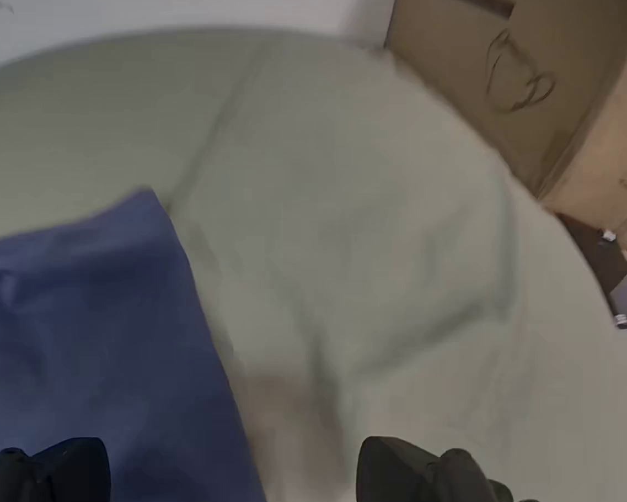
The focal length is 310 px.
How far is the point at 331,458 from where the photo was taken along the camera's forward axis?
0.111 meters

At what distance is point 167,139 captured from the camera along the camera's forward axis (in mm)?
224

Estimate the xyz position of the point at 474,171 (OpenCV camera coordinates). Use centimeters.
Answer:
(17.8, -9.0, 31.7)

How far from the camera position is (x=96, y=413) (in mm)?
122

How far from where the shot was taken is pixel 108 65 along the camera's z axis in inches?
13.31

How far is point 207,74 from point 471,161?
0.317 metres

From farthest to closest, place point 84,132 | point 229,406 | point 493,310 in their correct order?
point 84,132
point 493,310
point 229,406

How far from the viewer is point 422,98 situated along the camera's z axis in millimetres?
441

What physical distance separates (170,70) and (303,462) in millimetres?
425

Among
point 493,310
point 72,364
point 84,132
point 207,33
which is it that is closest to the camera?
point 72,364

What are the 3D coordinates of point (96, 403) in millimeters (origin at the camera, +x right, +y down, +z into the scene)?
(-116, 82, 127)

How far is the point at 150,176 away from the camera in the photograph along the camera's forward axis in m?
0.192

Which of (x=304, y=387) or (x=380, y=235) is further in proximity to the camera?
(x=380, y=235)

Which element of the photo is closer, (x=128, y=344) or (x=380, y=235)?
(x=128, y=344)

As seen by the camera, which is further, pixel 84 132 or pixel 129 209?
pixel 84 132

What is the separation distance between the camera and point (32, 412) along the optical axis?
0.357 ft

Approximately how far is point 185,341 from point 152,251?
0.055m

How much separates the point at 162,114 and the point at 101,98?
0.323 ft

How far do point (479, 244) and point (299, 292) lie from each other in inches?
6.33

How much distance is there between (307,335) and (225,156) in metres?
0.147

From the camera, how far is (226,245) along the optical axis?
6.56 inches

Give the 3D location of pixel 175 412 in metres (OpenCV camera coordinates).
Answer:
(-0.058, 0.069, 0.113)

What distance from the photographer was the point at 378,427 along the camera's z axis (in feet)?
0.409
